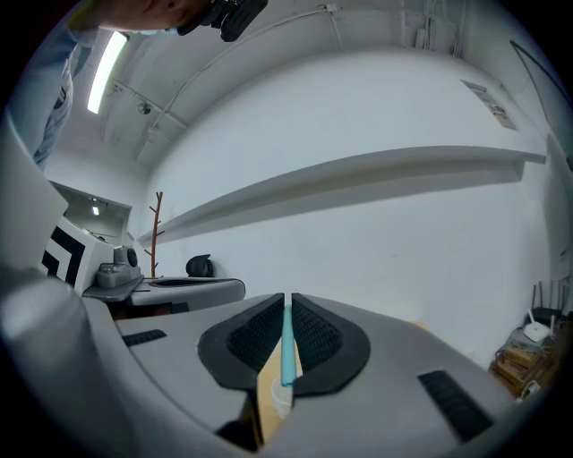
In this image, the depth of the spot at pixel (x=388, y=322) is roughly 2.1 inches.
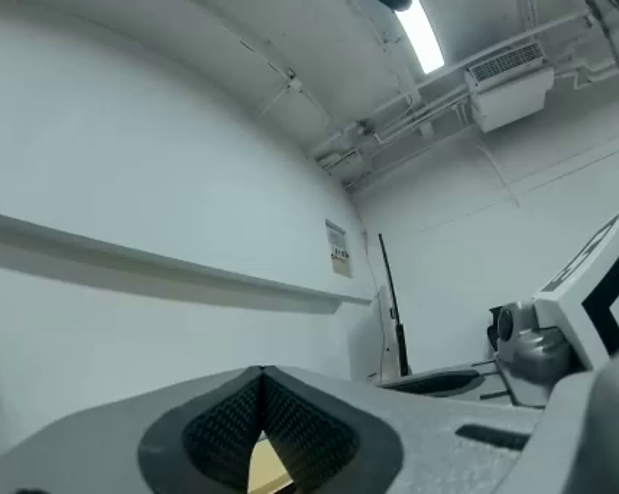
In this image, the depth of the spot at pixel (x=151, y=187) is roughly 33.4 inches.
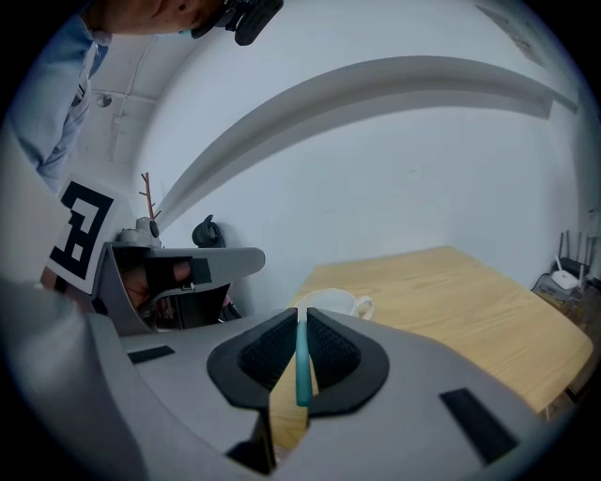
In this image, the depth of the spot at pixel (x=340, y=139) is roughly 20.6 inches.
